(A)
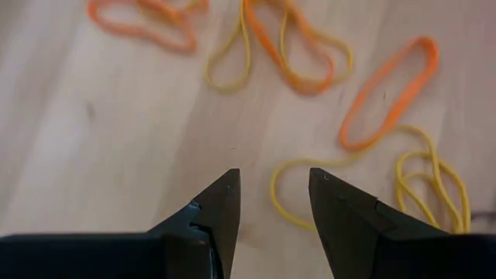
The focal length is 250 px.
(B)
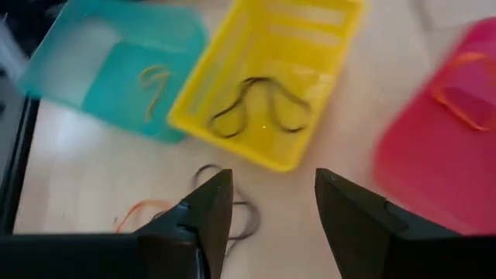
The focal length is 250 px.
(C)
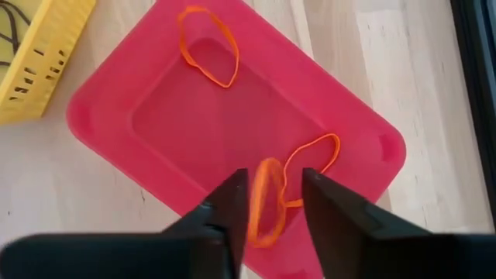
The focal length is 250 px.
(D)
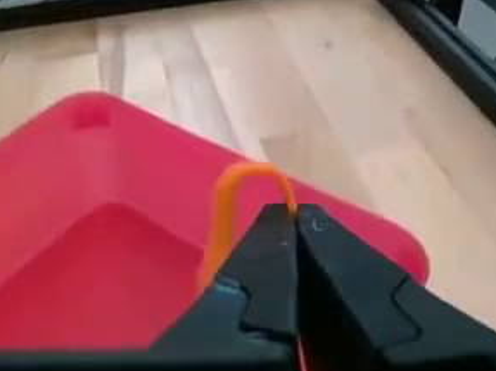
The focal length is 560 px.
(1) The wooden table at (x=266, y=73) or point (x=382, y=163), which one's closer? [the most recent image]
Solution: point (x=382, y=163)
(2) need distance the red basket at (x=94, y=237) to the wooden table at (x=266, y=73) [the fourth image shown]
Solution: around 18.1 centimeters
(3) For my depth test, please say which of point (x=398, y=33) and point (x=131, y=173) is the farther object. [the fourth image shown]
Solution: point (x=398, y=33)
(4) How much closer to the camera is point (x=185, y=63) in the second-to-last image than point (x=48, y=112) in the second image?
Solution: 12.4 centimeters
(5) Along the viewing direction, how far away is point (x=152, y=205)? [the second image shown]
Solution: around 25.4 centimeters
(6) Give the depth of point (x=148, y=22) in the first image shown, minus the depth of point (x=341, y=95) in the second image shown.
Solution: -7.4 centimeters
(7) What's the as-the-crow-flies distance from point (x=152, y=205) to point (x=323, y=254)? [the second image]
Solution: around 16.7 centimeters
